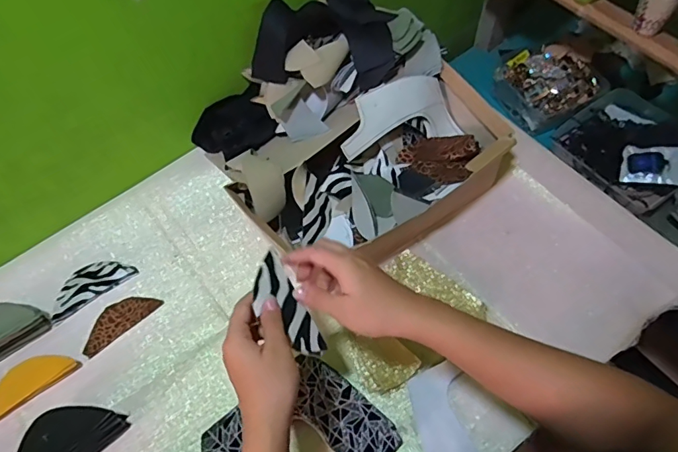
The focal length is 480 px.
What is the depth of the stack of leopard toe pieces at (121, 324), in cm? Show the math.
Endpoints: (83, 355), (158, 299)
Actual span ≈ 12.2 cm
Span in the image = √((158 - 83)² + (355 - 299)²) = 94 px
Depth = focal length × actual span / span in the image = 480 × 12.2 / 94 = 62.3 cm
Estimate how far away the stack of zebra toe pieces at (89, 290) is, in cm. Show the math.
Endpoints: (51, 320), (135, 267)
Actual span ≈ 13.4 cm
Span in the image = √((135 - 51)² + (320 - 267)²) = 99 px
Depth = focal length × actual span / span in the image = 480 × 13.4 / 99 = 65.0 cm
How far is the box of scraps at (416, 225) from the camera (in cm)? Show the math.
Endpoints: (271, 242), (499, 113)
Actual span ≈ 35.8 cm
Span in the image = √((499 - 271)² + (242 - 113)²) = 262 px
Depth = focal length × actual span / span in the image = 480 × 35.8 / 262 = 65.6 cm
